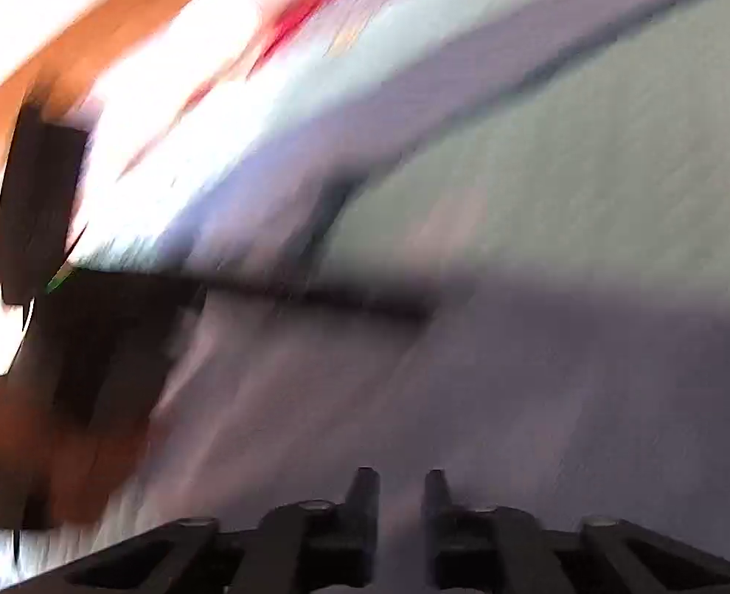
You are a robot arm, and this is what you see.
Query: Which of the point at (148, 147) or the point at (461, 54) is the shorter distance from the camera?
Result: point at (461, 54)
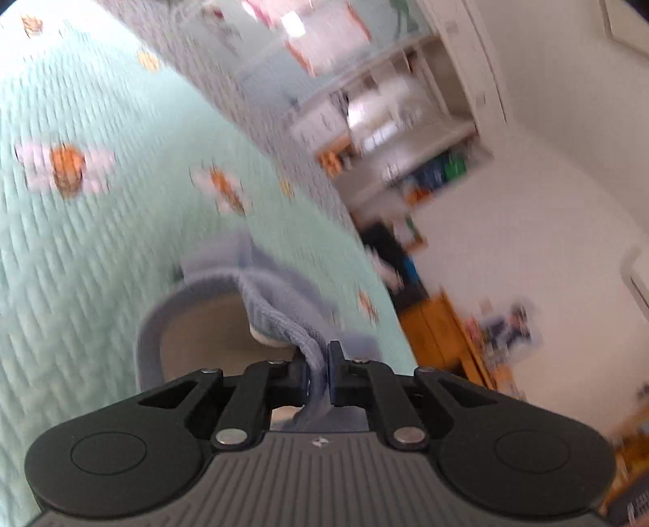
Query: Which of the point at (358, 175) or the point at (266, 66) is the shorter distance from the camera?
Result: point at (266, 66)
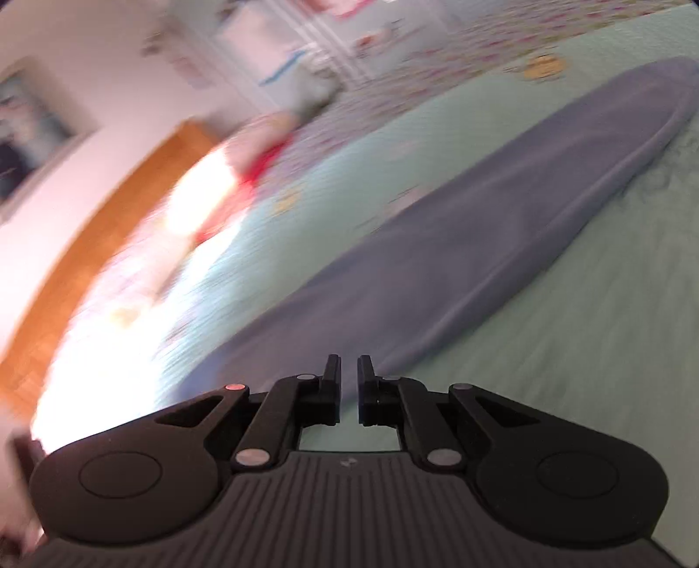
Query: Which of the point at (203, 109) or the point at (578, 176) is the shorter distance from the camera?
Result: point at (578, 176)
